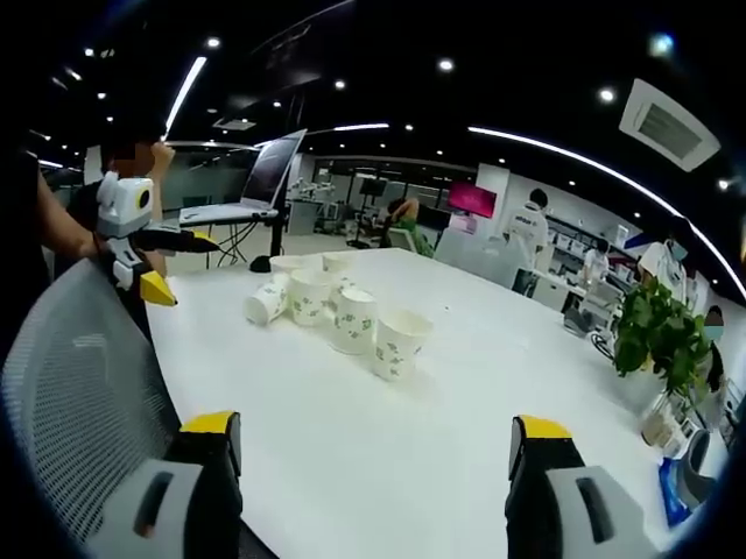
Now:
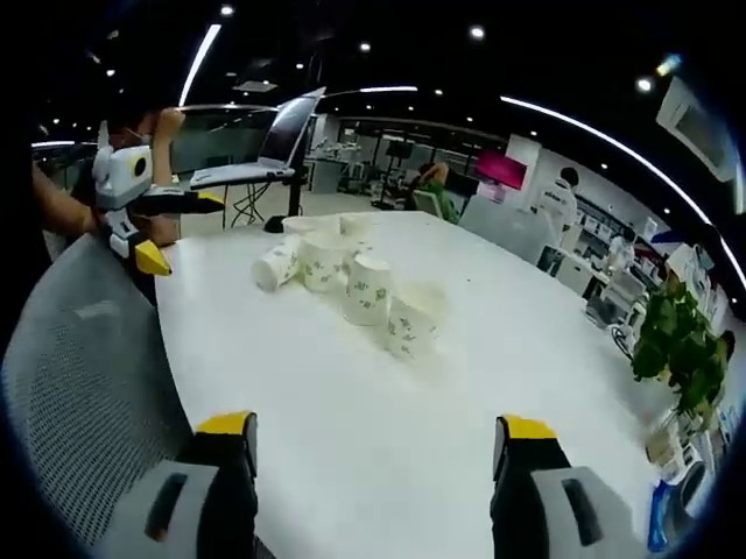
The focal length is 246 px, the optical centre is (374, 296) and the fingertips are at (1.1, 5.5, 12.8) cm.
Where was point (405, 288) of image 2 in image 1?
[390, 316]
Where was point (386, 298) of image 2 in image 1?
[372, 328]
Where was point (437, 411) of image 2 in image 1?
[429, 426]
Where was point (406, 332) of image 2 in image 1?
[393, 355]
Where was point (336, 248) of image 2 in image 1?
[322, 284]
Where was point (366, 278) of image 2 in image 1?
[353, 310]
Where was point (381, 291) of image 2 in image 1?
[367, 322]
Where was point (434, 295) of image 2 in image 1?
[419, 320]
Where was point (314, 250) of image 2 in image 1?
[301, 287]
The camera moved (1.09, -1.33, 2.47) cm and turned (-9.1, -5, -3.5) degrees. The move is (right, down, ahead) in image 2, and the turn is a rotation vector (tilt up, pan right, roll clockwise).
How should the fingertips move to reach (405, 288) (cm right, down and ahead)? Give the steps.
In image 1: (390, 316)
Lens distortion: small
Without the rotation = (390, 316) rotated by (9.1, 5, 3.5) degrees = (412, 278)
Parallax in y = 278 - 288 = -10 px
Pixels from centre = 278 - 296 = -18 px
Depth = (focal length * move down - pixels from centre * move ahead) / parallax = (246 * (-1.33) - (-18) * 2.47) / (-10) = (-327.18 - (-44.46)) / (-10) = -282.72 / (-10) = 28.3 cm
Right of the camera = (x - centre x) * depth / focal length = (405 - 374) * 28.3 / 246 = 3.6 cm
Down from the camera = (y - centre y) * depth / focal length = (288 - 296) * 28.3 / 246 = -0.9 cm
From the fingertips = (right, down, depth) - fingertips = (3.6, -0.9, 28.3) - (1.1, 5.5, 12.8) = (2.5, -6.4, 15.5) cm
Between the fingers? no
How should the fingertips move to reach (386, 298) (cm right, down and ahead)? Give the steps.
In image 1: (372, 328)
Lens distortion: small
Without the rotation = (372, 328) rotated by (9.1, 5, 3.5) degrees = (393, 289)
Parallax in y = 289 - 298 = -9 px, too small to triangulate
Depth by eye: about 34.9 cm
Right of the camera = (x - centre x) * depth / focal length = (386 - 374) * 34.9 / 246 = 1.7 cm
Down from the camera = (y - centre y) * depth / focal length = (298 - 296) * 34.9 / 246 = 0.3 cm
From the fingertips = (right, down, depth) - fingertips = (1.7, 0.3, 34.9) - (1.1, 5.5, 12.8) = (0.6, -5.2, 22.1) cm
Between the fingers? no
